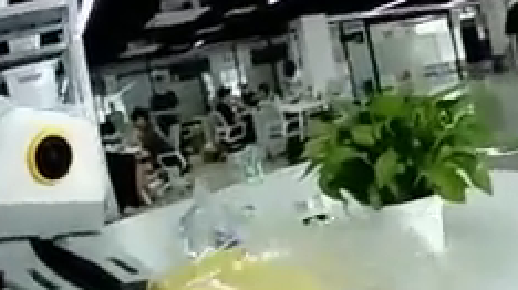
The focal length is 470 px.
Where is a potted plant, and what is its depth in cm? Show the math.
Position in the image: (397, 151)
Edge pixels: (376, 210), (433, 97)
Apparent span = sqrt((433 - 376)^2 + (210 - 97)^2) = 127 px
Actual span: about 22.9 cm
Depth = focal length * actual span / apparent span = 470 * 22.9 / 127 = 84.7 cm
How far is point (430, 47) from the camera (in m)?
5.594
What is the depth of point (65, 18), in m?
2.291
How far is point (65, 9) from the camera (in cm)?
208.7
